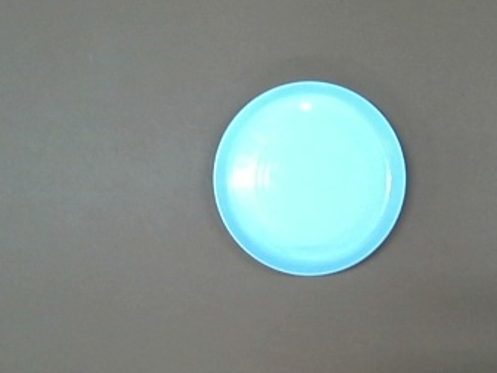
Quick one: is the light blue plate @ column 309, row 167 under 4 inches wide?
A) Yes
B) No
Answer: B
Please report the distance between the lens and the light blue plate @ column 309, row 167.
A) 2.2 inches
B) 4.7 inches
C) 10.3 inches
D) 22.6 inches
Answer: D
